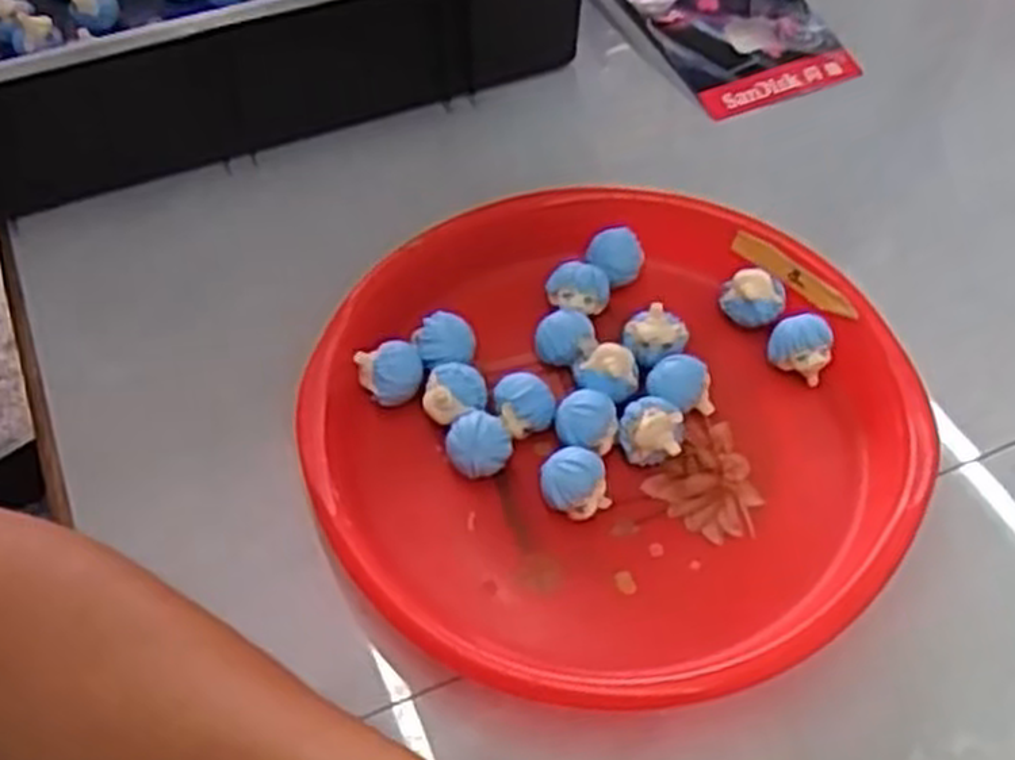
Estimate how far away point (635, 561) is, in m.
0.447
